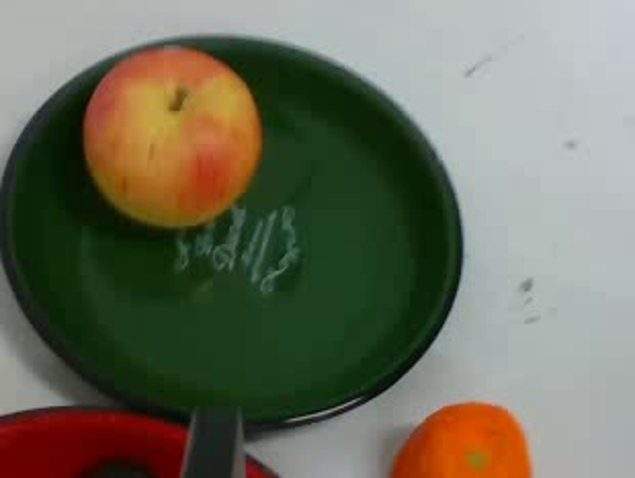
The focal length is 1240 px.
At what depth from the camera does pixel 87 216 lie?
1.973 feet

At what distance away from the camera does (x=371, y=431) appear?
575mm

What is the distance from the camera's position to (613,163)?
69.1 centimetres

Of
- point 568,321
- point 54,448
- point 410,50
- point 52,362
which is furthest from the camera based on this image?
point 410,50

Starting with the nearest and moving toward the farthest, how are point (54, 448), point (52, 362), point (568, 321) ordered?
1. point (54, 448)
2. point (52, 362)
3. point (568, 321)

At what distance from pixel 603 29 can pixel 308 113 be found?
203 mm

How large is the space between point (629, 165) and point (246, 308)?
242 millimetres

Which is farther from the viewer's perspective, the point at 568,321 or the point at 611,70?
the point at 611,70

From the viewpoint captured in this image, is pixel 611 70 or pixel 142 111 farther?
pixel 611 70

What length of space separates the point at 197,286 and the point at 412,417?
12.0 cm

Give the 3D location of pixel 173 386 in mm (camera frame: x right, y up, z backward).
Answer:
(-65, -67, -554)

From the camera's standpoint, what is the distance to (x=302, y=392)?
564 mm

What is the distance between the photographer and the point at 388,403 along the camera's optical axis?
1.914 ft

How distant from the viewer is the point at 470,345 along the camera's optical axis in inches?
24.02

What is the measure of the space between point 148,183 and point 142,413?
0.105 meters

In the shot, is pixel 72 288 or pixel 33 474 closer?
pixel 33 474

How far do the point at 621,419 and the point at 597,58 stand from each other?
23.2cm

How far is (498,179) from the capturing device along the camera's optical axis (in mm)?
671

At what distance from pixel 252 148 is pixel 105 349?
0.117 m

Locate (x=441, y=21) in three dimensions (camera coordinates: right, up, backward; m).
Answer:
(0.072, 0.126, -0.726)

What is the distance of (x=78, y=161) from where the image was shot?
60.9 cm

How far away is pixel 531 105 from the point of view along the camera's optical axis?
0.703 metres

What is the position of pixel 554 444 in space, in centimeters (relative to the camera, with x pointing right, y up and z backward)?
(11.3, -9.8, -58.9)
